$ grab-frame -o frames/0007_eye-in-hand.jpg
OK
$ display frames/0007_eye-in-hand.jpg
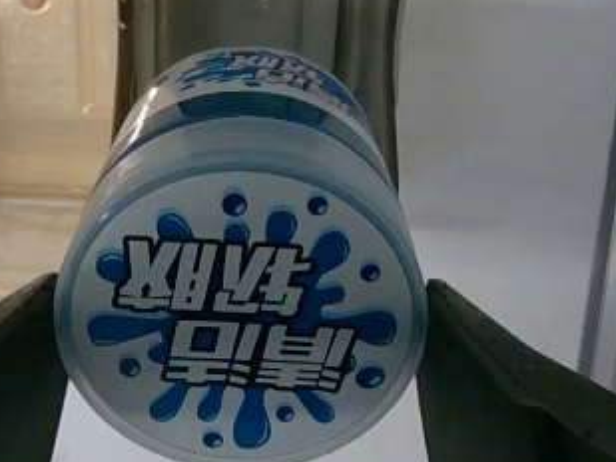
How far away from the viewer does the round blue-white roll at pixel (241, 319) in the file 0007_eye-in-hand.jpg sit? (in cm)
approximately 12.3 centimeters
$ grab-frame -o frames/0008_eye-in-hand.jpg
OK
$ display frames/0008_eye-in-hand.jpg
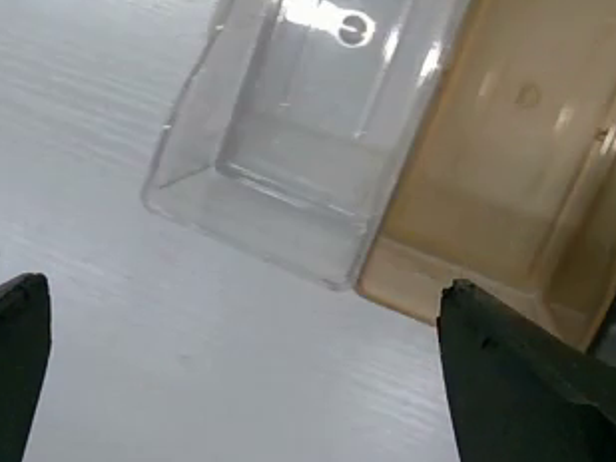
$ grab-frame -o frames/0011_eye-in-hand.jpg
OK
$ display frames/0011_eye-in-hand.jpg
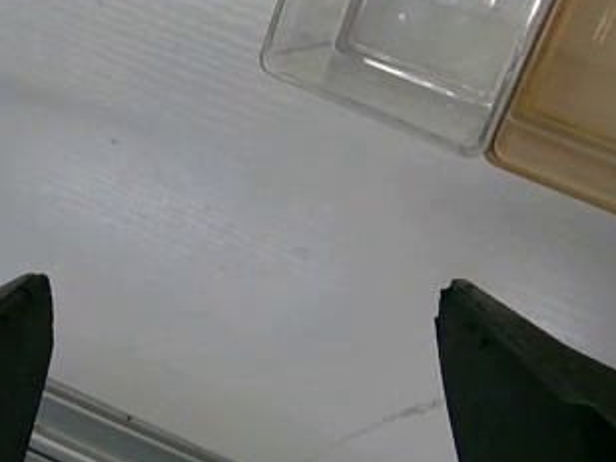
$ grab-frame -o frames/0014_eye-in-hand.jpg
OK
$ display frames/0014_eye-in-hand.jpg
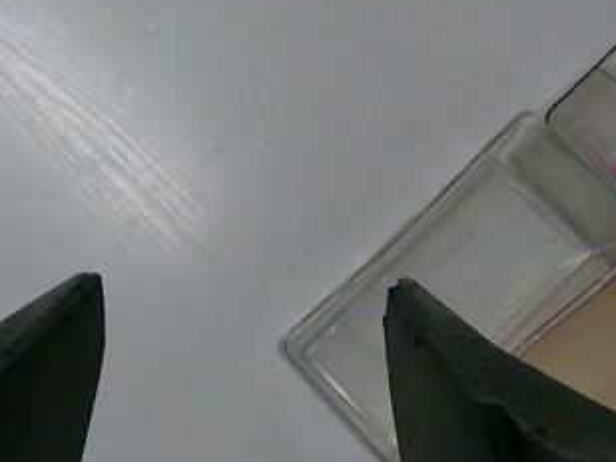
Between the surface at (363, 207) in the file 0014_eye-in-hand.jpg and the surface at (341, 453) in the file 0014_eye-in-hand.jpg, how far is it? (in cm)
approximately 12.5 centimeters
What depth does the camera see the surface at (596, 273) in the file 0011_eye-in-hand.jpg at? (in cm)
approximately 31.6 centimeters
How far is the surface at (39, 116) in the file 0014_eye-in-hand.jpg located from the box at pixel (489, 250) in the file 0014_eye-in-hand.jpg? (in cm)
approximately 25.0 centimeters
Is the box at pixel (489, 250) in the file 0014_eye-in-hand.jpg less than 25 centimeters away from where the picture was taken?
no
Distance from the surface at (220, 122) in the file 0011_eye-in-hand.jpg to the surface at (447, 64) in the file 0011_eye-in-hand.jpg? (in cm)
approximately 10.0 centimeters
